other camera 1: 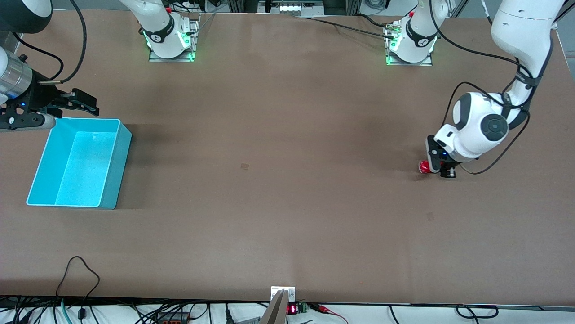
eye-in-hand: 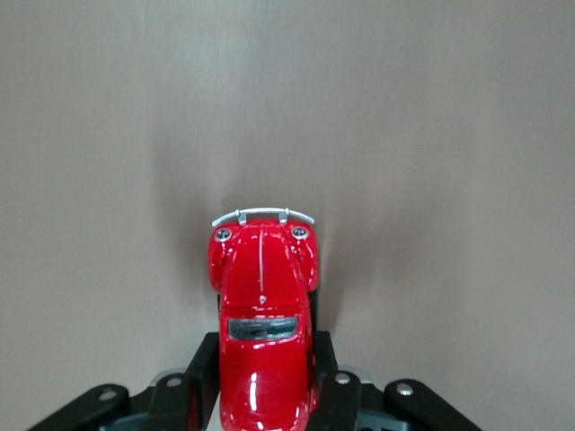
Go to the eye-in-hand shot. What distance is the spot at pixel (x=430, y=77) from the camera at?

14.7 centimeters

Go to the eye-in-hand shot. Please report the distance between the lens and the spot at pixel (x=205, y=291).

15.8 centimeters

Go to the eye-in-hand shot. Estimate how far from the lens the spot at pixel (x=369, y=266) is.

15.9 centimeters

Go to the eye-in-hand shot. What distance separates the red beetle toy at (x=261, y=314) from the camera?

13.3 centimeters

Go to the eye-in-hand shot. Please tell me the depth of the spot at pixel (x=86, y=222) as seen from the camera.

15.1 centimeters

